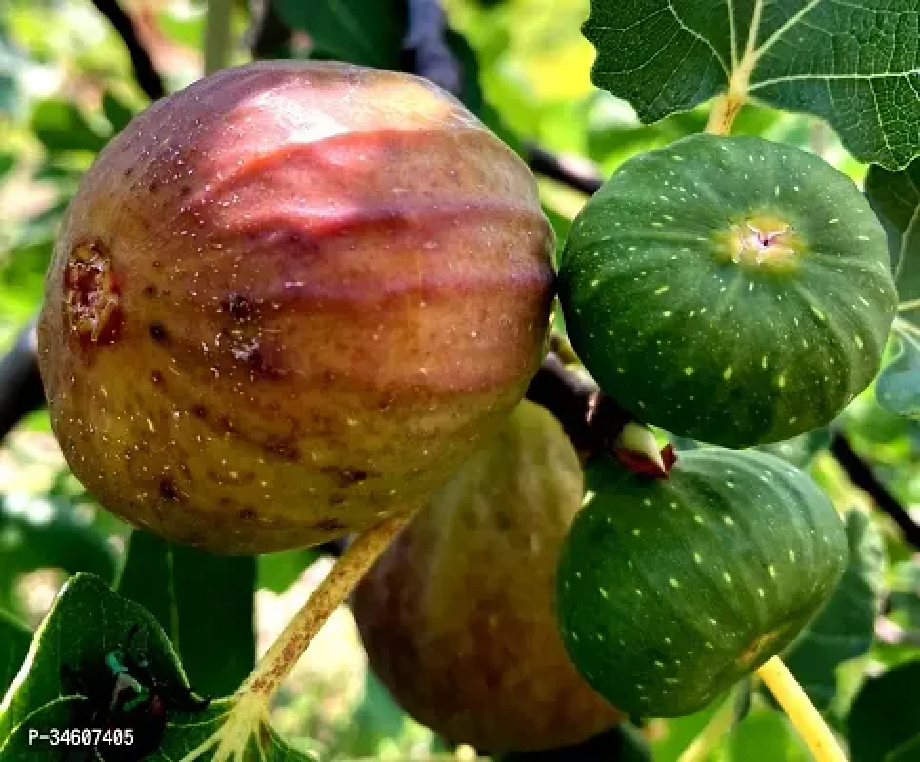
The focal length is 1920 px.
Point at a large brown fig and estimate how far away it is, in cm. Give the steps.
Position in the image: (292, 305)
Edges: (67, 458), (513, 153)
Size in pixels = sqrt((513 - 67)**2 + (458 - 153)**2) = 540 px
Real size ~ 5.2 cm
Distance from the camera = focal length * real size / size in pixels = 1920 * 5.2 / 540 = 18.5 cm
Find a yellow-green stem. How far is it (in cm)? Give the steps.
Position in the image: (319, 608)
Edges: (250, 694), (410, 515)
Size in pixels = sqrt((410 - 250)**2 + (694 - 515)**2) = 240 px
Real size ~ 2.6 cm
Distance from the camera = focal length * real size / size in pixels = 1920 * 2.6 / 240 = 20.8 cm
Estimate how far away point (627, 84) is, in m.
0.224
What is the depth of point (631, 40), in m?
0.221
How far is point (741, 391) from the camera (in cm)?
18.6
